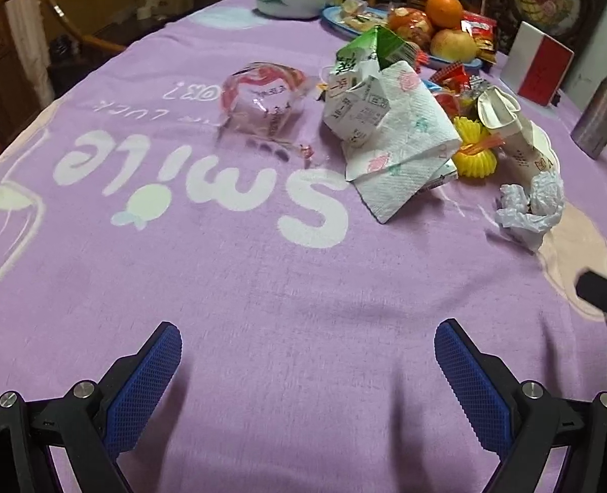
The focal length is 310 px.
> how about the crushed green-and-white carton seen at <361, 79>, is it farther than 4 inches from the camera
Yes.
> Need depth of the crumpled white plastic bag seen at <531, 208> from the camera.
7.2 inches.
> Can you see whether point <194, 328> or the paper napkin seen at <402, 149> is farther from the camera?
The paper napkin seen at <402, 149>.
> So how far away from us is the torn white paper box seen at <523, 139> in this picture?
7.6 inches.
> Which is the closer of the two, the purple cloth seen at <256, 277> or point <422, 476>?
Point <422, 476>.
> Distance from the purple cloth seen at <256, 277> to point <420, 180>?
4.4 inches.
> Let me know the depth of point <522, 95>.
17.0 inches.
